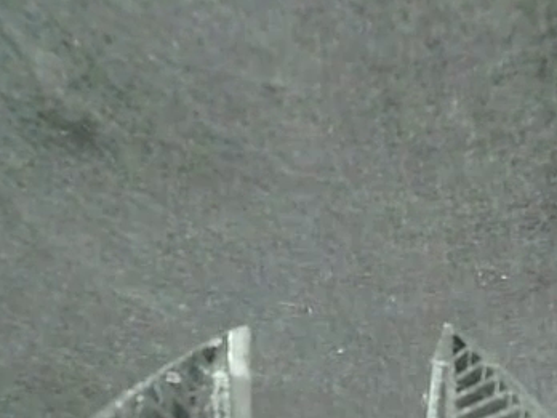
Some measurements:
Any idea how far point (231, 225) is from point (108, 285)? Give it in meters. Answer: 0.035
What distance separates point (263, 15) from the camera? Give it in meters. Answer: 0.167
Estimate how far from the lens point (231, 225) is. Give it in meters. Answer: 0.177
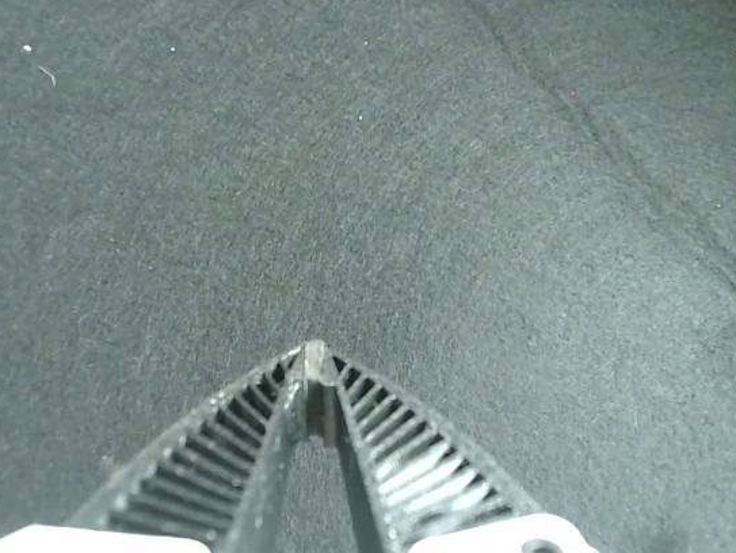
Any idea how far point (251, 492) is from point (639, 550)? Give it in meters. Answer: 0.126
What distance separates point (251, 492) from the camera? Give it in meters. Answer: 0.089
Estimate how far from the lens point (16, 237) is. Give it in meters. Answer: 0.192
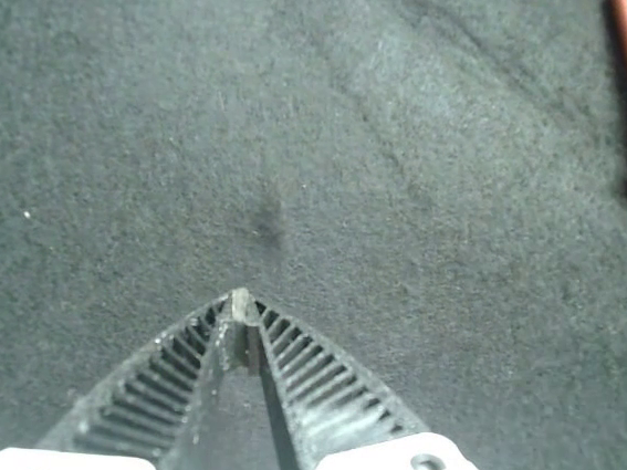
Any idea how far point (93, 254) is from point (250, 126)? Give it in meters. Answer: 0.060
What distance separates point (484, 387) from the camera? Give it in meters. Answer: 0.158
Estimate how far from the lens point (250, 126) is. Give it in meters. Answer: 0.154
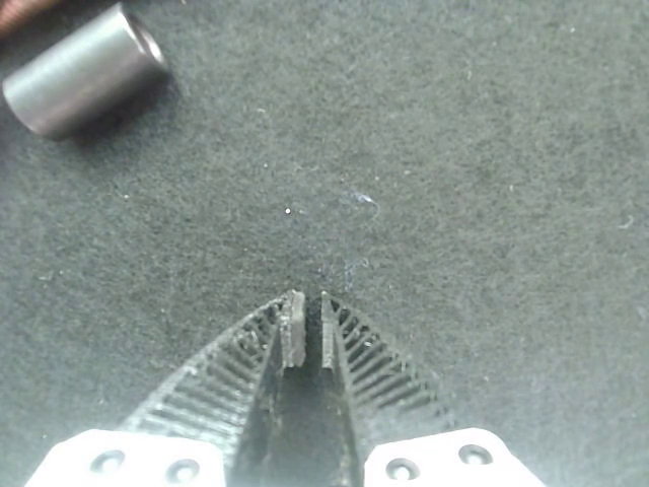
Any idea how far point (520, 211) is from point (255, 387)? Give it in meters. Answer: 0.085
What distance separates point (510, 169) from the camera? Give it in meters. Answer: 0.128
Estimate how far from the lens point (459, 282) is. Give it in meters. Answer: 0.131
